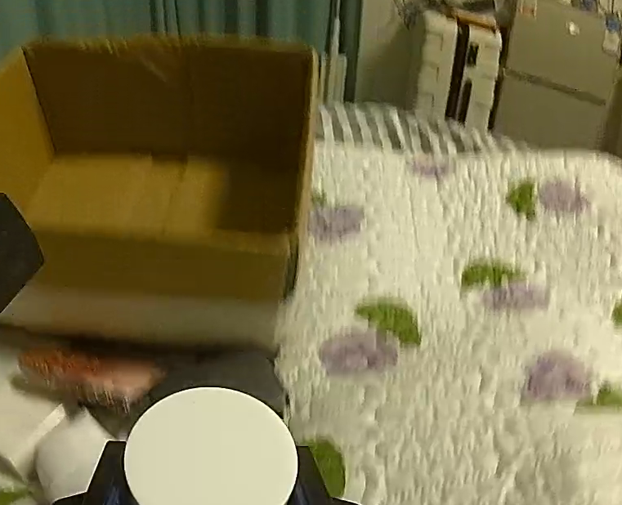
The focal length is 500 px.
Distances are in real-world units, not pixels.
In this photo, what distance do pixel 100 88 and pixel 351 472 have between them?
309 mm

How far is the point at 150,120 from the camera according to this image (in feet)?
1.193

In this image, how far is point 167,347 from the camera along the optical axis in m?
0.262

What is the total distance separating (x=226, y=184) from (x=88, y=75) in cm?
13.4

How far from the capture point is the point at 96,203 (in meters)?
0.351

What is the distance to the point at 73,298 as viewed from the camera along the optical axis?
22.9cm

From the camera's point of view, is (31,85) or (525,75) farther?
(525,75)

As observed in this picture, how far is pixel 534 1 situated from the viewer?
136.9cm

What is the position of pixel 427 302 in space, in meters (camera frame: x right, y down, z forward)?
(0.074, 0.030, 0.315)

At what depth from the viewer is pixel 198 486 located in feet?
0.280

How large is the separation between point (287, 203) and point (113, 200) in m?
0.129

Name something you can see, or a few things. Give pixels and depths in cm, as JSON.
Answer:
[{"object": "floral quilt", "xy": [495, 349], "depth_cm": 26.8}, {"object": "box", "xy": [127, 261], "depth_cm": 20.9}, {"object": "white-capped can", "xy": [209, 496], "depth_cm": 8.4}]

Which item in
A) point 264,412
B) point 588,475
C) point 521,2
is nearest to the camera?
point 264,412

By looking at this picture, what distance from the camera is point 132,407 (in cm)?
22.7

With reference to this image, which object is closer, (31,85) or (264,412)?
(264,412)

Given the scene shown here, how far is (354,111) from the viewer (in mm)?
494

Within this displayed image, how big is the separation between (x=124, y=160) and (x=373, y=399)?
0.270 meters

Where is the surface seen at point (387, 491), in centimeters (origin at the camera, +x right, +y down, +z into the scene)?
(3.8, 10.5, 20.8)
